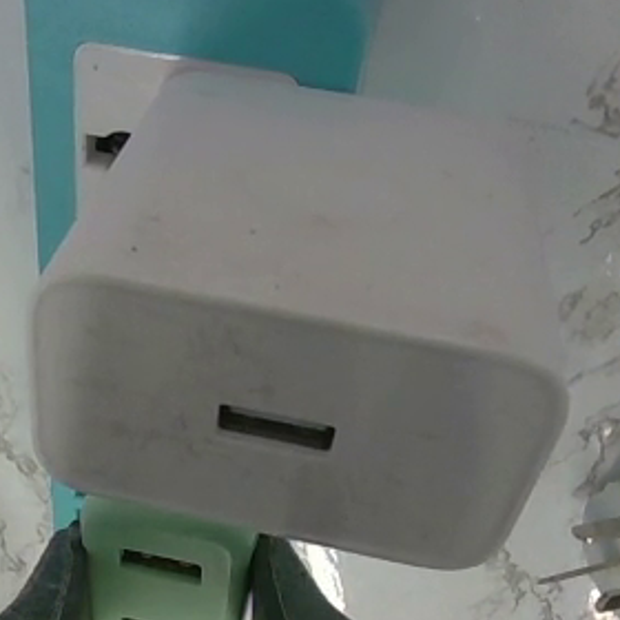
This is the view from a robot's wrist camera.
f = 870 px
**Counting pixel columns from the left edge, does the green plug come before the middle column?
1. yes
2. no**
1

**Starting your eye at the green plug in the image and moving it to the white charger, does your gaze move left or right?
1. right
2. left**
1

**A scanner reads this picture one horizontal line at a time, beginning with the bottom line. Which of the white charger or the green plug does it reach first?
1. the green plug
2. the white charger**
1

